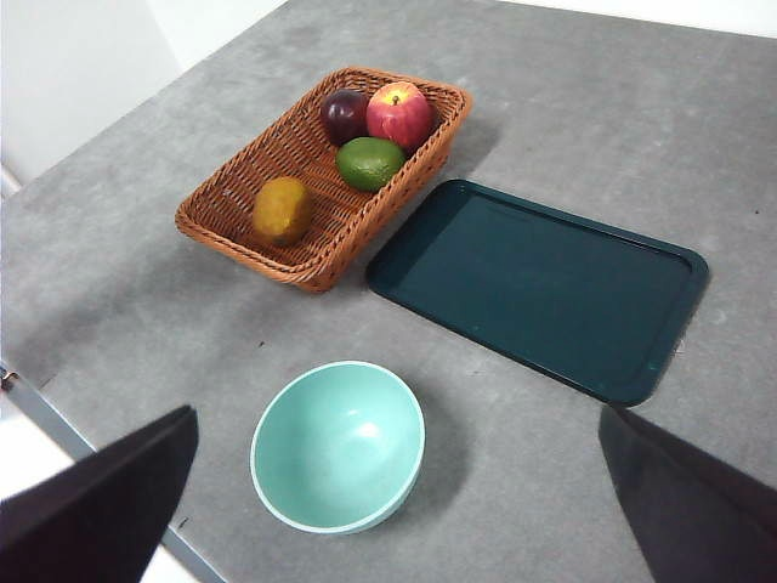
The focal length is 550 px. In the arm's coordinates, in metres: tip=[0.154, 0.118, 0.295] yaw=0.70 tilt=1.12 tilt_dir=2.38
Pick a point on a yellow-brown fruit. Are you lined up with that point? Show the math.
Yellow-brown fruit: pixel (282, 209)
Going straight down, the gripper lands: below the image
Error right in the image ≈ -0.159 m
Error up in the image ≈ 0.348 m
Image right, in the arm's axes = (cos(yaw), sin(yaw)) = (cos(0.70), sin(0.70)) = (0.765, 0.644)
Image up, in the arm's axes = (-sin(yaw), cos(yaw)) = (-0.644, 0.765)
Move = error right × image right + error up × image up = -0.159 × (0.765, 0.644) + 0.348 × (-0.644, 0.765) = (-0.346, 0.164) m
New position = tip + move = (0.154, 0.118) + (-0.346, 0.164) = (-0.192, 0.282) m
Length of the move = √((-0.346)² + 0.164²) = 0.383 m
Lined up (within 0.02 m)? 0.383 ≥ 0.02, so no
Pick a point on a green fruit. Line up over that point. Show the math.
Green fruit: pixel (370, 163)
Going straight down, the gripper lands: below the image
Error right in the image ≈ -0.072 m
Error up in the image ≈ 0.394 m
Image right, in the arm's axes = (cos(yaw), sin(yaw)) = (cos(0.70), sin(0.70)) = (0.765, 0.644)
Image up, in the arm's axes = (-sin(yaw), cos(yaw)) = (-0.644, 0.765)
Move = error right × image right + error up × image up = -0.072 × (0.765, 0.644) + 0.394 × (-0.644, 0.765) = (-0.309, 0.255) m
New position = tip + move = (0.154, 0.118) + (-0.309, 0.255) = (-0.155, 0.373) m
Length of the move = √((-0.309)² + 0.255²) = 0.401 m
Already lined up (within 0.02 m)? 0.401 ≥ 0.02, so no
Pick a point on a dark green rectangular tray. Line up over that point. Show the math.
Dark green rectangular tray: pixel (540, 286)
Going straight down, the gripper lands: below the image
Error right in the image ≈ 0.068 m
Error up in the image ≈ 0.261 m
Image right, in the arm's axes = (cos(yaw), sin(yaw)) = (cos(0.70), sin(0.70)) = (0.765, 0.644)
Image up, in the arm's axes = (-sin(yaw), cos(yaw)) = (-0.644, 0.765)
Move = error right × image right + error up × image up = 0.068 × (0.765, 0.644) + 0.261 × (-0.644, 0.765) = (-0.116, 0.243) m
New position = tip + move = (0.154, 0.118) + (-0.116, 0.243) = (0.038, 0.361) m
Length of the move = √((-0.116)² + 0.243²) = 0.269 m
Already lined up (within 0.02 m)? 0.269 ≥ 0.02, so no
